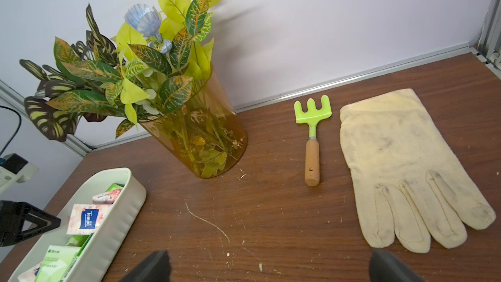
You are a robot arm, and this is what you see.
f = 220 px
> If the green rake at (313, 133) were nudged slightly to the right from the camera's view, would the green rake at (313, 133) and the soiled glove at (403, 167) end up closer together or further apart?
Closer together
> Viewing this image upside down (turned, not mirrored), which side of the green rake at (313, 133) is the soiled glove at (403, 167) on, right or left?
Left
